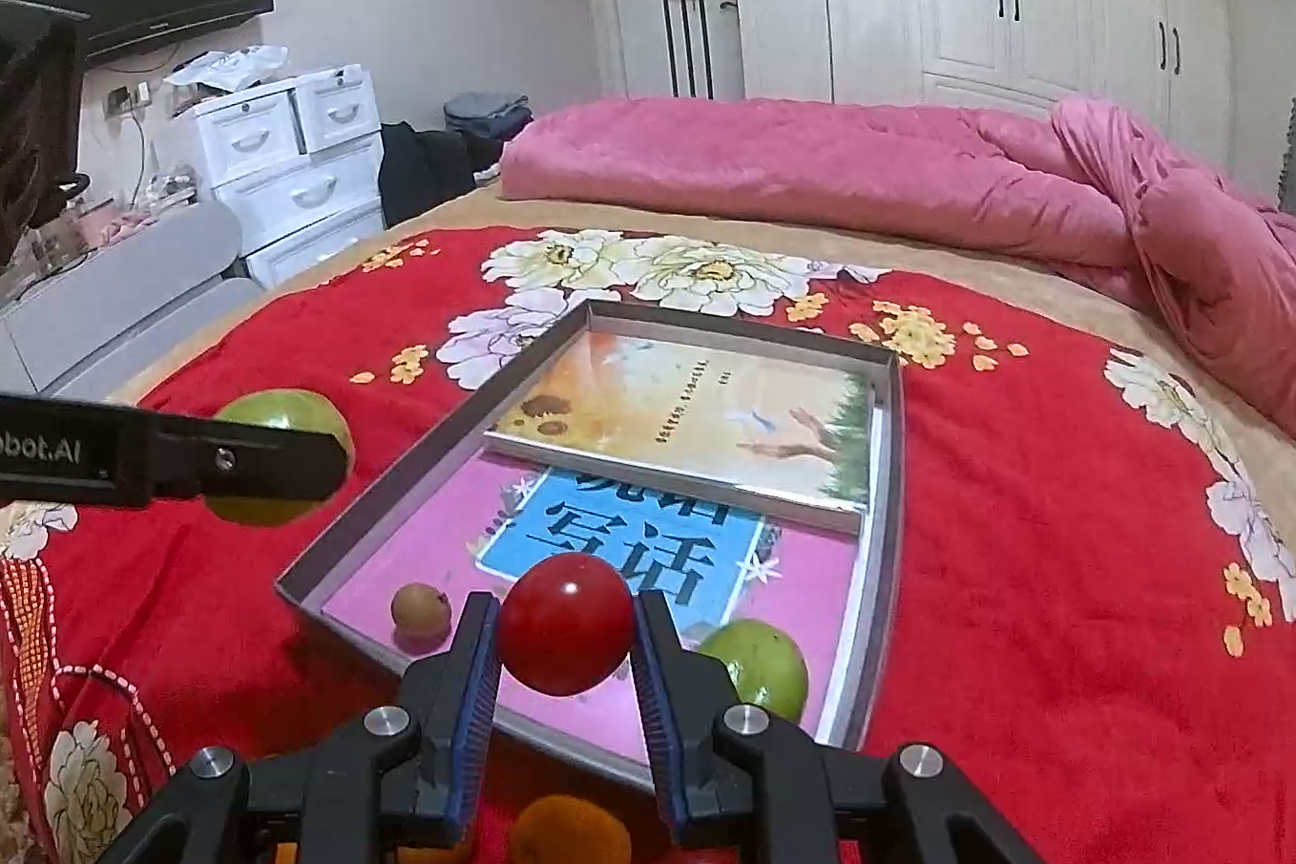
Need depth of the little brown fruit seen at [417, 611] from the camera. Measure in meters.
~0.219 meters

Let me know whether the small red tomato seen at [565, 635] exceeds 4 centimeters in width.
No

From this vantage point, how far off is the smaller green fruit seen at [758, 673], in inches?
~6.5 inches

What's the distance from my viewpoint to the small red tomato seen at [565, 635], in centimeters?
~10.4 centimeters

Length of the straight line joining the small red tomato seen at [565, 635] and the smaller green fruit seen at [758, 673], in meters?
~0.091 meters

